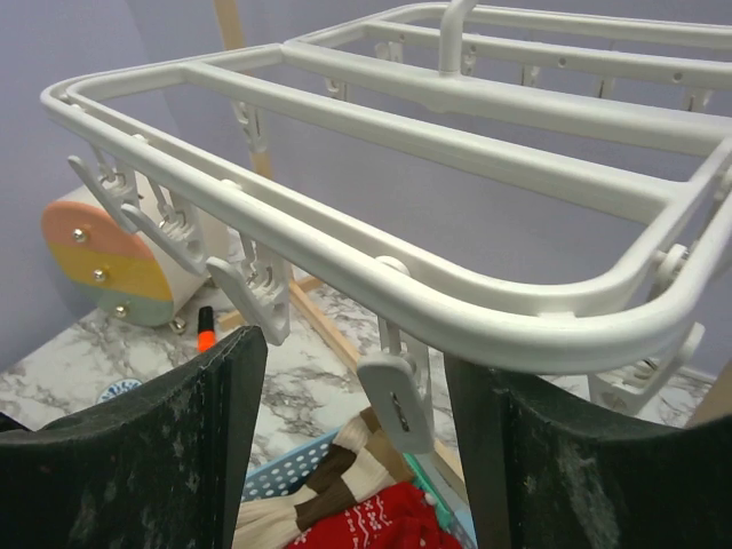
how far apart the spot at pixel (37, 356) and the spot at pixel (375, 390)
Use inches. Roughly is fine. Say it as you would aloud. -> thirty-three inches
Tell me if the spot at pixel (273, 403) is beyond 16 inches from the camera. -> yes
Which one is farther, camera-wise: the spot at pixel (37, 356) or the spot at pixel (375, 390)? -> the spot at pixel (37, 356)
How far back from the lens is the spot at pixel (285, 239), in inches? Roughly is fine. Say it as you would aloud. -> five inches
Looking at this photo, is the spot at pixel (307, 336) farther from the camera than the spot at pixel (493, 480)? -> yes
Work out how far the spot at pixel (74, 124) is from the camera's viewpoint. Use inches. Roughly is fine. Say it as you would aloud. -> eight inches
